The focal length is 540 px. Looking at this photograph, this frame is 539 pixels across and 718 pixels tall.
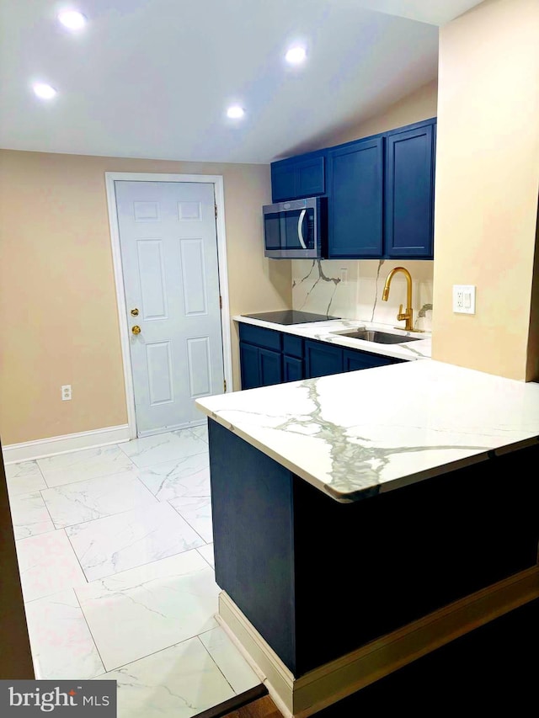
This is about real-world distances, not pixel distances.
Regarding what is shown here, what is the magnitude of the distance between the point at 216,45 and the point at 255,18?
0.28 meters

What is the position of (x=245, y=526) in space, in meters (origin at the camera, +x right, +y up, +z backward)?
(-0.08, -0.58, -1.87)

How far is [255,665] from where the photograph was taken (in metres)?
1.86

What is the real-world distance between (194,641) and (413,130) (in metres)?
2.73

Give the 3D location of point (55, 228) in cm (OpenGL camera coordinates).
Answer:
(-149, 90, -374)

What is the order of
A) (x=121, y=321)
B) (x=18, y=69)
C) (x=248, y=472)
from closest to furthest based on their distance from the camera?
1. (x=248, y=472)
2. (x=18, y=69)
3. (x=121, y=321)

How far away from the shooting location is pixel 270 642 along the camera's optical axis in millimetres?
1774

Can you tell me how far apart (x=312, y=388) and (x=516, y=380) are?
80 cm

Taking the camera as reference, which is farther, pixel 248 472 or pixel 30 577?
pixel 30 577

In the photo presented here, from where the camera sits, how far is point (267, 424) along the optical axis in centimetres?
168

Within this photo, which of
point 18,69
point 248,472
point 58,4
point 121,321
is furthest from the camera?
point 121,321

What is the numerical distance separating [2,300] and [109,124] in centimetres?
135

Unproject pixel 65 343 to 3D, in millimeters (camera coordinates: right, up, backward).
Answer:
(-1472, 109, -3891)

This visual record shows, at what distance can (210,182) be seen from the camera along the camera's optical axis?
4.28 metres

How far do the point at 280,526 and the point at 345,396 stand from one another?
1.82ft

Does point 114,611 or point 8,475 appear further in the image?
point 8,475

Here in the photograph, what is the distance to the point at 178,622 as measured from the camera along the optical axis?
7.05ft

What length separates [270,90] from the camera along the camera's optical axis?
10.5 feet

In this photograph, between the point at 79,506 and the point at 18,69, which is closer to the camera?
the point at 18,69

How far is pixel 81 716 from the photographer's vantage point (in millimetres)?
1514

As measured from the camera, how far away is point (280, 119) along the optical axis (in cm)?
364

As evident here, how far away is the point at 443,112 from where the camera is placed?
226cm

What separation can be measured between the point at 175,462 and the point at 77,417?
34.3 inches
